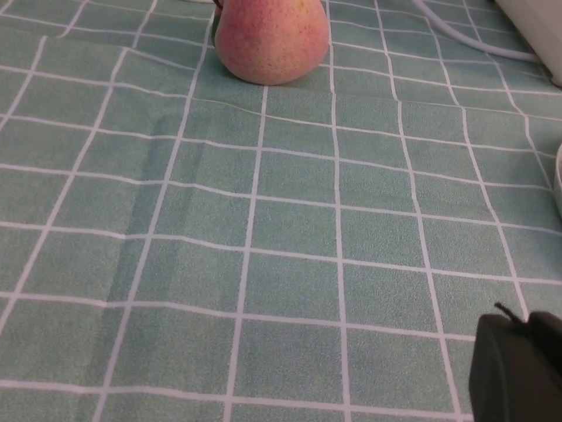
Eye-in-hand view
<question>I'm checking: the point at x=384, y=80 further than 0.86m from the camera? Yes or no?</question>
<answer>No</answer>
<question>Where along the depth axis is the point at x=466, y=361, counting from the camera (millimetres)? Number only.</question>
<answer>240</answer>
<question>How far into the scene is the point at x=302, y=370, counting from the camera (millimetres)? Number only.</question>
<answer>221</answer>
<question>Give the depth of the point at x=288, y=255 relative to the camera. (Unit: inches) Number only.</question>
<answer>10</answer>
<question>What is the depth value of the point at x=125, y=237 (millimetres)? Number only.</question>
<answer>257</answer>
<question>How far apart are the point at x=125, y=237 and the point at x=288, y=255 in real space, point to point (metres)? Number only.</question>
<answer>0.08</answer>
